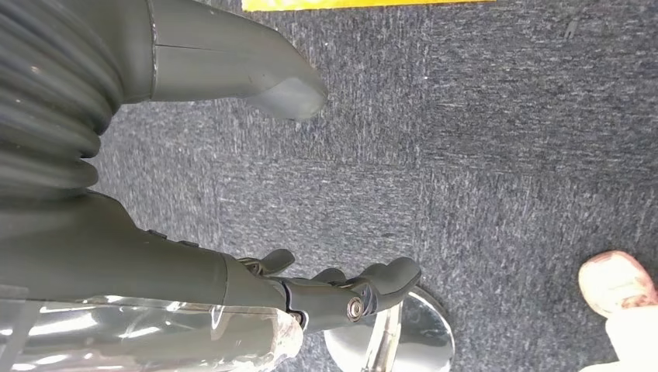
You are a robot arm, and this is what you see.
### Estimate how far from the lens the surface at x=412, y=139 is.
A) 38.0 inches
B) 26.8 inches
B

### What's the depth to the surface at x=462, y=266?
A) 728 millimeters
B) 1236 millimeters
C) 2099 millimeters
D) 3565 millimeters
A

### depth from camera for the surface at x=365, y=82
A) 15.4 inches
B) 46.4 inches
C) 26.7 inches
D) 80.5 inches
C

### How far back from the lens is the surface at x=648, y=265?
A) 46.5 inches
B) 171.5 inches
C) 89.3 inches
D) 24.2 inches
D

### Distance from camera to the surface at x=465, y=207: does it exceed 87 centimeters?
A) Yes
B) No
B

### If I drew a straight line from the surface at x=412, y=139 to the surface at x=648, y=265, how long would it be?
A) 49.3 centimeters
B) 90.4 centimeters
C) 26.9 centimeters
A

